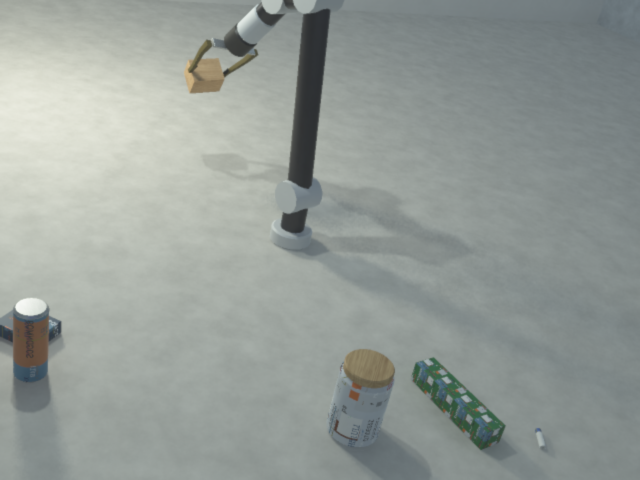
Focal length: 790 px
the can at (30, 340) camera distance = 1.23 m
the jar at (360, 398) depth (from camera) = 1.23 m
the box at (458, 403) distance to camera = 1.37 m
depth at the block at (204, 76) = 1.89 m
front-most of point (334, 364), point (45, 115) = point (334, 364)
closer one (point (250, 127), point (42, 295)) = point (42, 295)
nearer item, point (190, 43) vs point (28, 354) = point (28, 354)
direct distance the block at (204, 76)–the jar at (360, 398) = 0.98 m
